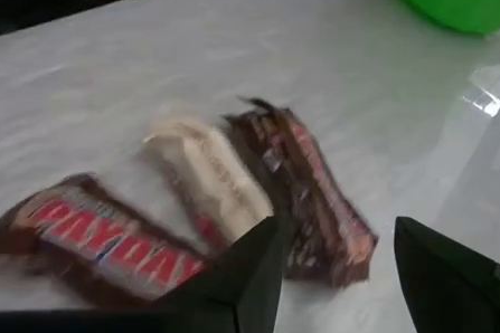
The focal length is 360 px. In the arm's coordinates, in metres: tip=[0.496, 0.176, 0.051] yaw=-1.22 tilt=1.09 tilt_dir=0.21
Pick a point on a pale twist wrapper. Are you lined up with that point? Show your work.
Pale twist wrapper: at (207, 186)
Spot straight below the gripper: (303, 284)
Gap right in the image ≈ -0.043 m
Gap up in the image ≈ 0.026 m
Image right, in the arm's axes = (cos(yaw), sin(yaw)) = (cos(-1.22), sin(-1.22)) = (0.344, -0.939)
Image up, in the arm's axes = (-sin(yaw), cos(yaw)) = (0.939, 0.344)
Move = gap right × image right + gap up × image up = -0.043 × (0.344, -0.939) + 0.026 × (0.939, 0.344) = (0.010, 0.049) m
Target = tip + move = (0.496, 0.176) + (0.010, 0.049) = (0.506, 0.225) m
Distance to move = √(0.010² + 0.049²) = 0.050 m
Lined up (within 0.02 m)? 0.050 ≥ 0.02, so no
